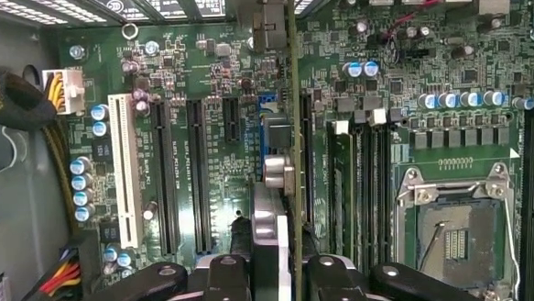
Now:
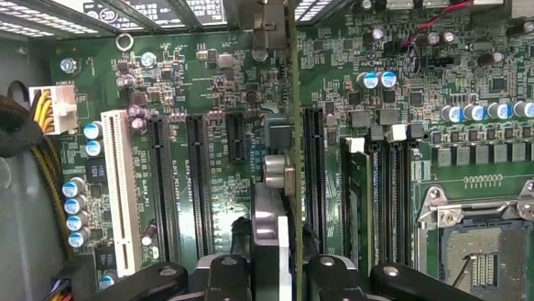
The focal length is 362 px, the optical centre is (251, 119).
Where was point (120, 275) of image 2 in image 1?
[123, 247]
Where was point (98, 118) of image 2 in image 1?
[104, 101]
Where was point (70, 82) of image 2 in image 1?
[78, 67]
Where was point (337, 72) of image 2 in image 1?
[325, 61]
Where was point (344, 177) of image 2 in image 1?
[330, 158]
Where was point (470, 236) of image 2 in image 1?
[444, 213]
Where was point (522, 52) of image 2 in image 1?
[491, 47]
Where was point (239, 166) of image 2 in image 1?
[234, 147]
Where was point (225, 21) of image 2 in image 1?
[223, 13]
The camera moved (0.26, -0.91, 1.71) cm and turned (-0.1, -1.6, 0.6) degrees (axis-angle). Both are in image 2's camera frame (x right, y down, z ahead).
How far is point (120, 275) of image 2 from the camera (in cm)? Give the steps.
In image 1: (123, 247)
Lens distortion: small
Corrected for the turn = (123, 247) rotated by (0.1, 1.6, -0.6) degrees = (136, 246)
Parallax in y = 246 - 275 = -29 px
Pixels from centre = 246 - 119 = 127 px
Depth = (focal length * move down - pixels from centre * move ahead) / parallax = (362 * (-0.91) - 127 * 1.71) / (-29) = (-329.42 - 217.17) / (-29) = -546.59 / (-29) = 18.8 cm
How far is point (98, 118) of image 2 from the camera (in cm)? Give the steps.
In image 1: (104, 101)
Lens distortion: small
Corrected for the turn = (104, 101) rotated by (0.1, 1.6, -0.6) degrees = (115, 102)
Parallax in x = 115 - 98 = 17 px
Pixels from centre = 115 - 251 = -136 px
Depth = (focal length * move right - pixels from centre * move ahead) / parallax = (362 * 0.26 - (-136) * 1.71) / 17 = (94.12 - (-232.56)) / 17 = 326.68 / 17 = 19.2 cm
